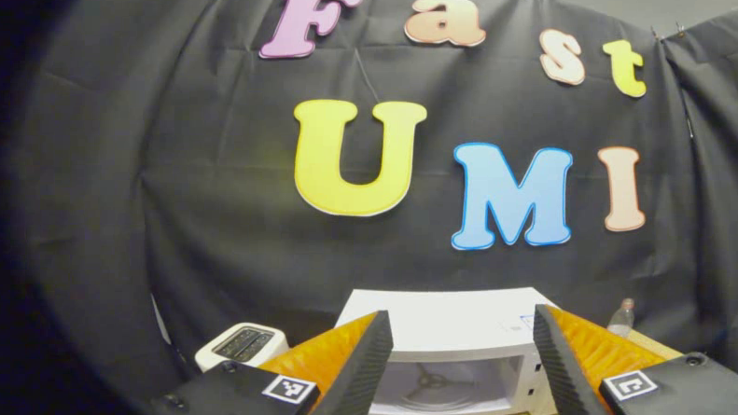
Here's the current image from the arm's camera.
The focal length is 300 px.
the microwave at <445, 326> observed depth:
44.8 cm
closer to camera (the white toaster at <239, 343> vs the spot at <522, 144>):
the white toaster at <239, 343>
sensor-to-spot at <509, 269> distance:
72.3 cm
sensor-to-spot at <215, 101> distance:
76.1 cm
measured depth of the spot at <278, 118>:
75.6 cm
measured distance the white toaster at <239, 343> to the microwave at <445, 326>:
41.2 cm
